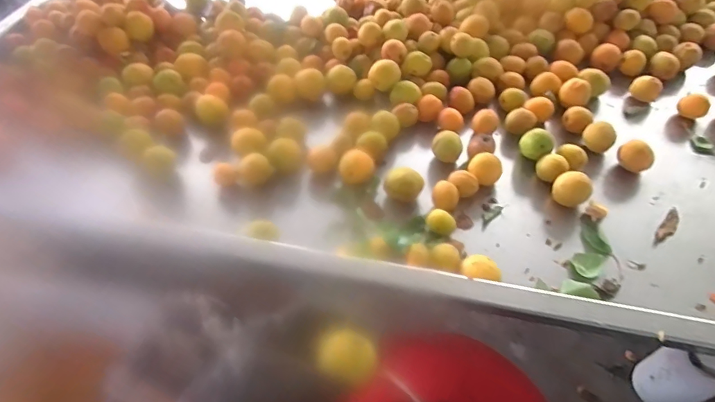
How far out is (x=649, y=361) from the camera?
753mm

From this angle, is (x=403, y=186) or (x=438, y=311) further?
(x=438, y=311)

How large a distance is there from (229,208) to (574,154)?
45.3 centimetres

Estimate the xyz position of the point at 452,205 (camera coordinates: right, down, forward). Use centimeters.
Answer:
(11.3, 0.5, 54.7)

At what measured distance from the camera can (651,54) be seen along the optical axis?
0.711 metres

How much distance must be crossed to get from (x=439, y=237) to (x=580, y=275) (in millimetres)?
157

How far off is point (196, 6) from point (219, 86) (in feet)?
0.682

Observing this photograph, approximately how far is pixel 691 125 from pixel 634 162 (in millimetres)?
159

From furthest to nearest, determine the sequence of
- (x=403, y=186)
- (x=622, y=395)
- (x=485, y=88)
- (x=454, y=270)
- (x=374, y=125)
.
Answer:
(x=622, y=395), (x=485, y=88), (x=374, y=125), (x=403, y=186), (x=454, y=270)

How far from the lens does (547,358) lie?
0.838 m

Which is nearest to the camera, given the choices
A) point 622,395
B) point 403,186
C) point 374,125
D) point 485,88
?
point 403,186

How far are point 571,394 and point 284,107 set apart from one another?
69.5 centimetres

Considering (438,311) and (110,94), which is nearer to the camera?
(110,94)

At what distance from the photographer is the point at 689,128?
26.06 inches

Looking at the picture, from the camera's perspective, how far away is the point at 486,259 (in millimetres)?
476

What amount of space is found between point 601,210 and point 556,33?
0.356 metres

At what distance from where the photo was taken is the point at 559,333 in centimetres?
84.0

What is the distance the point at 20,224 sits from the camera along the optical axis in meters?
0.352

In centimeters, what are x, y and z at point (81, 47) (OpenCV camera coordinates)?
(-44.8, -25.0, 74.6)

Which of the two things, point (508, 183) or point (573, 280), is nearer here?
point (573, 280)

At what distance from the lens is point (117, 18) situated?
2.428 feet

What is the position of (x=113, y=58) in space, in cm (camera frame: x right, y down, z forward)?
(-39.2, -22.8, 73.6)

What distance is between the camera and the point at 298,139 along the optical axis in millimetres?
646
